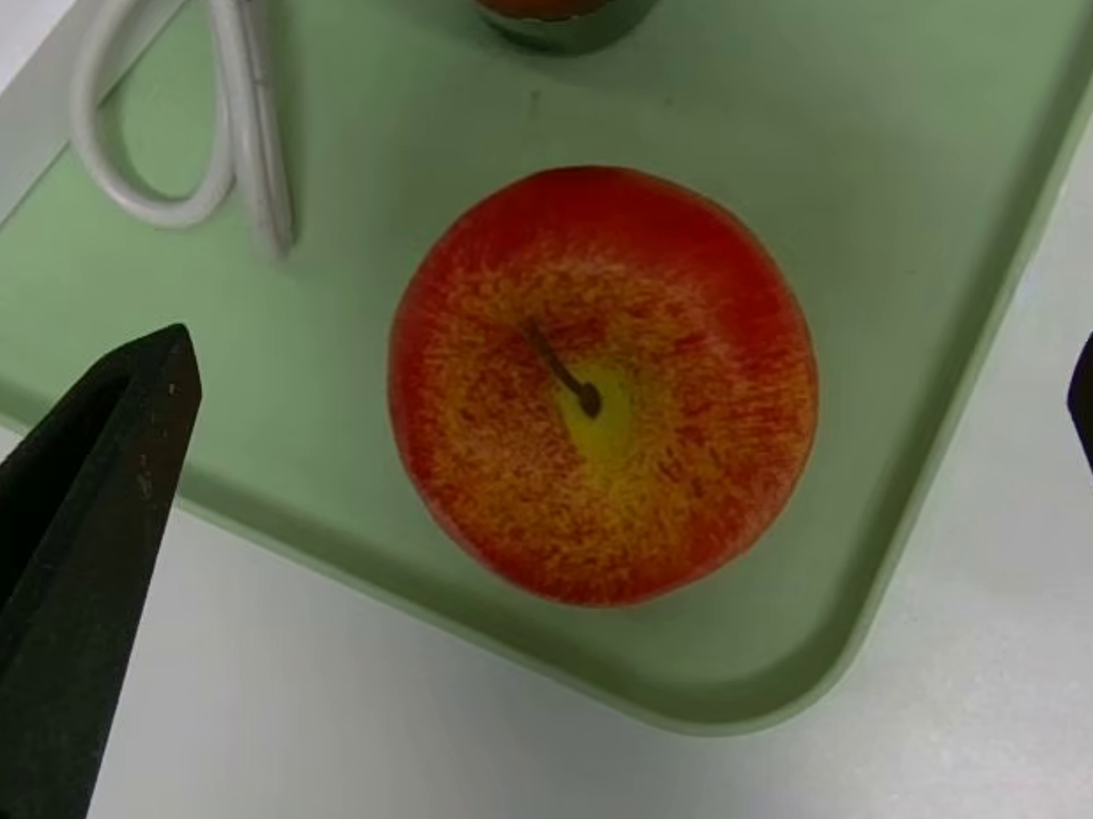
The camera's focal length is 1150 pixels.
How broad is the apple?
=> approximately 7cm
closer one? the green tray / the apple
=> the apple
